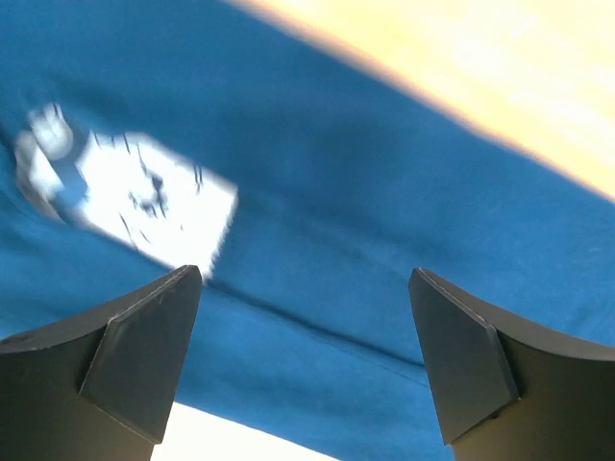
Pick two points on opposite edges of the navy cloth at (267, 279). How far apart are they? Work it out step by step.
Real size ~ 22.4 cm
Edges: (218, 414), (347, 66)
Size in pixels = sqrt((347 - 218)**2 + (414 - 66)**2) = 371 px
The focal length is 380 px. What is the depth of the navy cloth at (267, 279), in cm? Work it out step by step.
Depth = focal length * real size / size in pixels = 380 * 22.4 / 371 = 22.9 cm
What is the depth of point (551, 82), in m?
0.216
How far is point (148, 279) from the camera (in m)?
0.215
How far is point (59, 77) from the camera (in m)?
0.187
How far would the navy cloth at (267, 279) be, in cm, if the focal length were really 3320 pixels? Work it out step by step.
Depth = focal length * real size / size in pixels = 3320 * 22.4 / 371 = 200.5 cm
